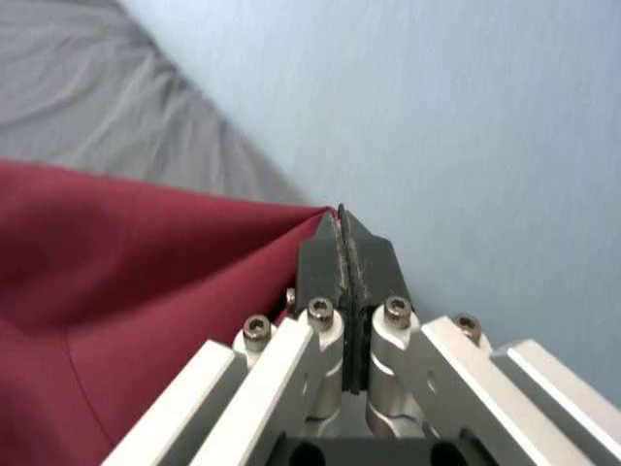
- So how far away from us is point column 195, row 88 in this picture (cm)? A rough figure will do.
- 57 cm
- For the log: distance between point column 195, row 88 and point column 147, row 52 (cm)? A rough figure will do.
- 11 cm
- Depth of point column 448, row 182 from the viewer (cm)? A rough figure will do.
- 31 cm
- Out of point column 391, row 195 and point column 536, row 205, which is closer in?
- point column 536, row 205
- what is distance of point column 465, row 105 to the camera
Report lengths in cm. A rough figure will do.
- 28 cm
